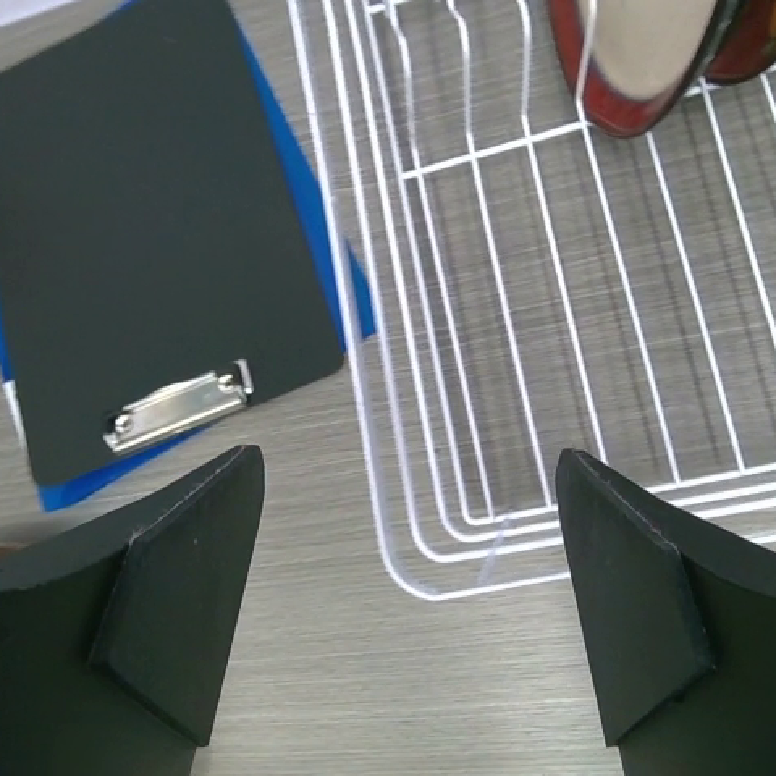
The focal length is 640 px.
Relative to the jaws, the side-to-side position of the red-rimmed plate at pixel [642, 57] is 104 mm right.
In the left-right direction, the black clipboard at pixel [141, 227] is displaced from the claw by 179 mm left.
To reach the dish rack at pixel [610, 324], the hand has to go right.
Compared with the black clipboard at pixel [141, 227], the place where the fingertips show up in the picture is lower.
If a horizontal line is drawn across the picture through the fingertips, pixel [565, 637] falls below it.
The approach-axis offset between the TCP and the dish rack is 160 mm.
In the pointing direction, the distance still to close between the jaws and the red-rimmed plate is 215 mm.
